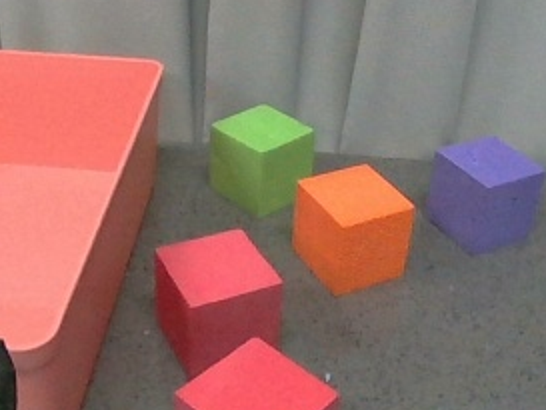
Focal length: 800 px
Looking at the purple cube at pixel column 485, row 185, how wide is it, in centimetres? 8.0 cm.
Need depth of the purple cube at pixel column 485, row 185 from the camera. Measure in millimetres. 580 mm.
